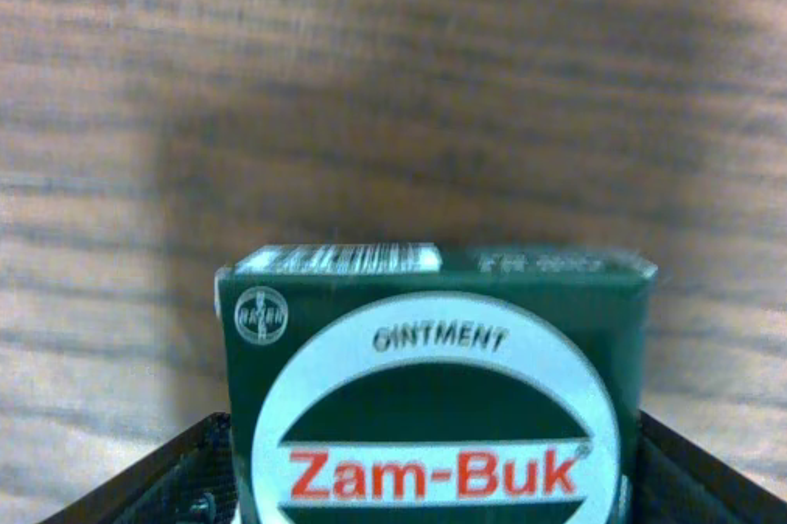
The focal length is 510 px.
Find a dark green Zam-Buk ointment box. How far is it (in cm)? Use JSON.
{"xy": [434, 364], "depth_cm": 7.4}
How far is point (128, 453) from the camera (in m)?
0.106
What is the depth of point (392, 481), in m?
0.077
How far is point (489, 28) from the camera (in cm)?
9.4
